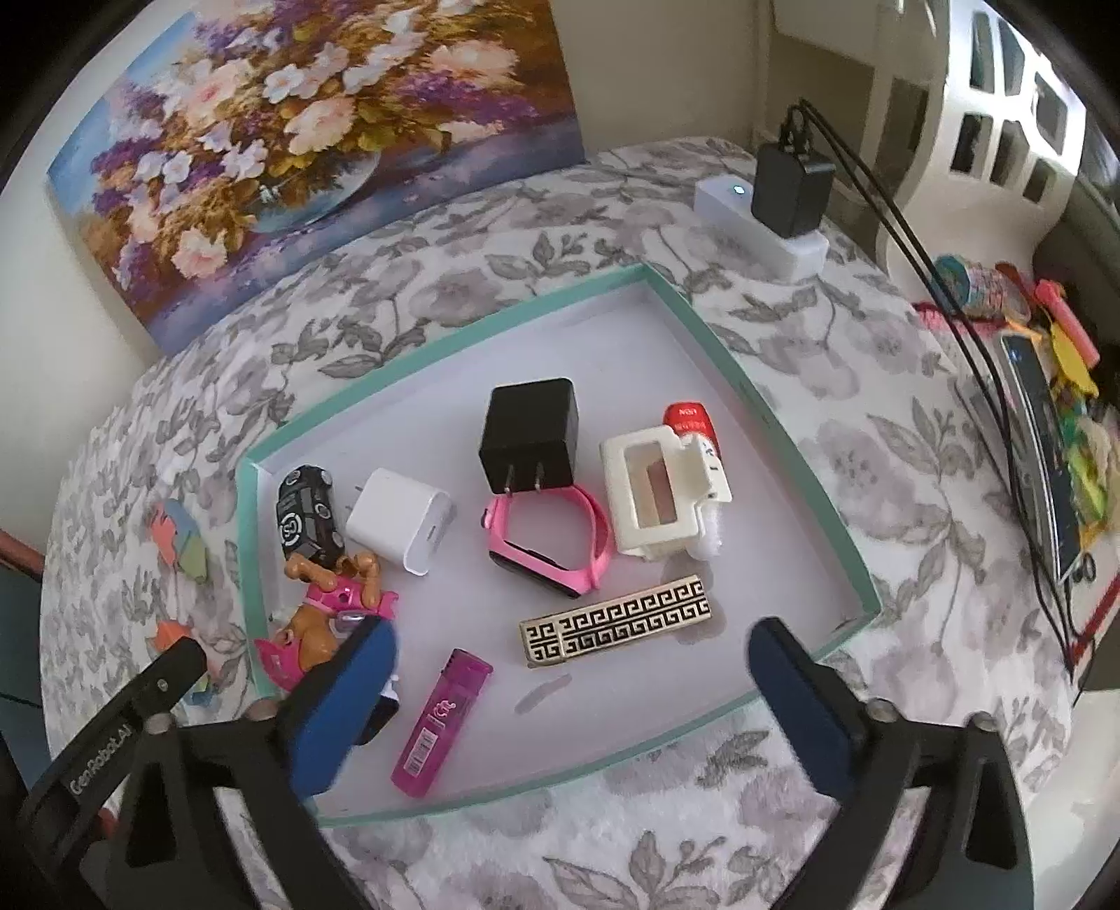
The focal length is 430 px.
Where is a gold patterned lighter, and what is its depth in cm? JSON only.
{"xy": [558, 636], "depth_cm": 17.2}
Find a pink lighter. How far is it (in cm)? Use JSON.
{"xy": [464, 674], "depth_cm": 17.6}
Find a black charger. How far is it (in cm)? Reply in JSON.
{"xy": [791, 175], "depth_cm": 19.0}
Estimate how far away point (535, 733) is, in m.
0.173
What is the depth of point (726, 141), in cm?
36.1
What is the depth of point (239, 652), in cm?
20.9
